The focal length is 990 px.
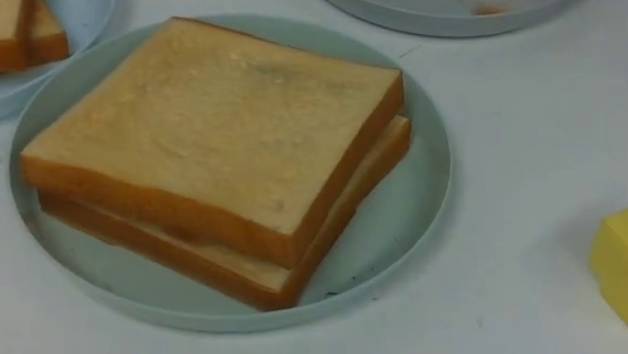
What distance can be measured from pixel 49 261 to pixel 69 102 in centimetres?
8.5

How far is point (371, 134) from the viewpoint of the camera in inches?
15.96

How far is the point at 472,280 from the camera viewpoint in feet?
1.315

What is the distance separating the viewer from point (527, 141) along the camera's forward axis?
463mm

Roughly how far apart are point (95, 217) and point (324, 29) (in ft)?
0.525

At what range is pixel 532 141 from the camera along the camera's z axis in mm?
463

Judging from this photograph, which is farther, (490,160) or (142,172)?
(490,160)

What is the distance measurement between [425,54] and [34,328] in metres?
0.240

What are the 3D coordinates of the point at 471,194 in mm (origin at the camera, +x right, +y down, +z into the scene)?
(70, 8, 436)

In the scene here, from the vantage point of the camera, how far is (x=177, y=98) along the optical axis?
0.409 metres

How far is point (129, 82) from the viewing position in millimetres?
418

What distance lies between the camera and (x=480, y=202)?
433mm

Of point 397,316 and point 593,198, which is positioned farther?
point 593,198

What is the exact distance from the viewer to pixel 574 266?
409mm

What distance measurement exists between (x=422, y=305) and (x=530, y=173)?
0.096 m

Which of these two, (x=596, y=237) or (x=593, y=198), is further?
(x=593, y=198)

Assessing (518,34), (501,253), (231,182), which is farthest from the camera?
(518,34)

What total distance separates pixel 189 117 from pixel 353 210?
78 mm

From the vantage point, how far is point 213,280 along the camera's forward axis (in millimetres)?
384

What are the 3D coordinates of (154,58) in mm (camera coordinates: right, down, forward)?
(-69, -51, 433)

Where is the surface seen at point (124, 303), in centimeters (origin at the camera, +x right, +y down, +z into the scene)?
(-6.9, 4.6, 36.4)

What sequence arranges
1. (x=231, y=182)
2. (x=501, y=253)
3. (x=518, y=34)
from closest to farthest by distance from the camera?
(x=231, y=182), (x=501, y=253), (x=518, y=34)

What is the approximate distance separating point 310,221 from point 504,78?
18.0 cm
